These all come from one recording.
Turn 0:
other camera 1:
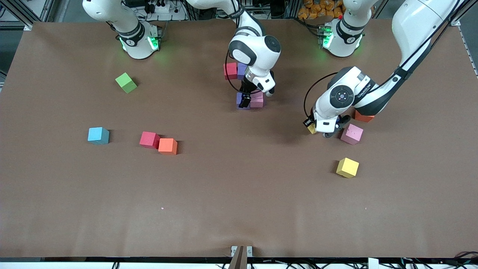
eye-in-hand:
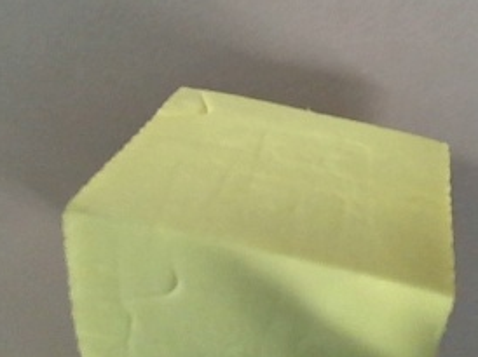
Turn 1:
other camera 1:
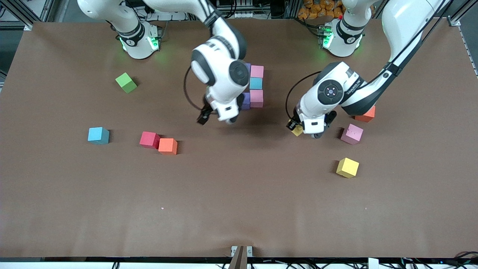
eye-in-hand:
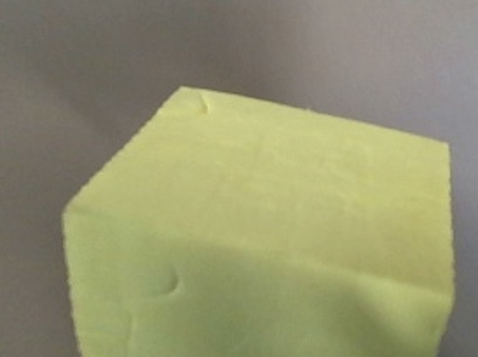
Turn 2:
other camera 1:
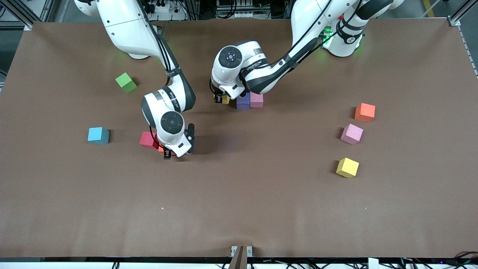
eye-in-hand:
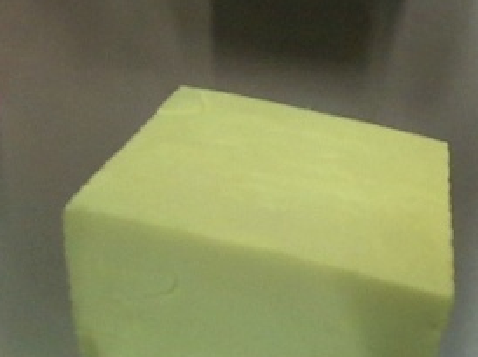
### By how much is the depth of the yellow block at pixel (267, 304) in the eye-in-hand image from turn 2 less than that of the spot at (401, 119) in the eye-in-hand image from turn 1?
14.4cm

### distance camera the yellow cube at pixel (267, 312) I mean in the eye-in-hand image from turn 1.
10.8cm

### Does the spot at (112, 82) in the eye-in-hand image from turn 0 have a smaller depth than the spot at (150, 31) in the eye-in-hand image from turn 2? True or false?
true

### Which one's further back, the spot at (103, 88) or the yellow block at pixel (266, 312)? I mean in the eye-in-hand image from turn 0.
the spot at (103, 88)

